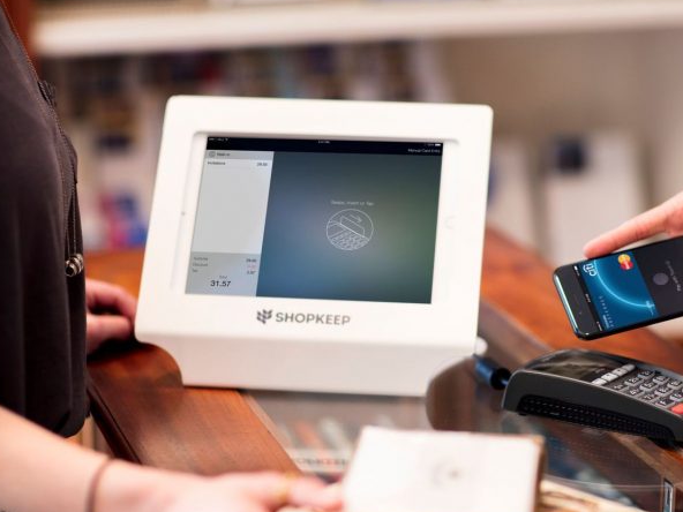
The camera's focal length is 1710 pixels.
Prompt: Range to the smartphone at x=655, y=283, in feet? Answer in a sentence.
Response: Along the camera's viewing axis, the smartphone at x=655, y=283 is 4.2ft out.

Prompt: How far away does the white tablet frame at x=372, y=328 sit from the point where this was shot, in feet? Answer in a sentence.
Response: The z-distance from the camera to the white tablet frame at x=372, y=328 is 4.1ft.

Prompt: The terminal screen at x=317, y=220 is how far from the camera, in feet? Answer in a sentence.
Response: The terminal screen at x=317, y=220 is at a depth of 4.2ft.

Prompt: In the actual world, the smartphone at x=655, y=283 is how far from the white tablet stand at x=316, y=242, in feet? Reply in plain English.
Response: Straight-line distance, the smartphone at x=655, y=283 to the white tablet stand at x=316, y=242: 0.8ft.

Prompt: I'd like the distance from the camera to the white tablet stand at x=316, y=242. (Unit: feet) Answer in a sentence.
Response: In this image, the depth of the white tablet stand at x=316, y=242 is roughly 4.2ft.

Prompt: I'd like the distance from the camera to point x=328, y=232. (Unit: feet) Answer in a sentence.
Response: The camera's distance to point x=328, y=232 comes out to 4.2ft.

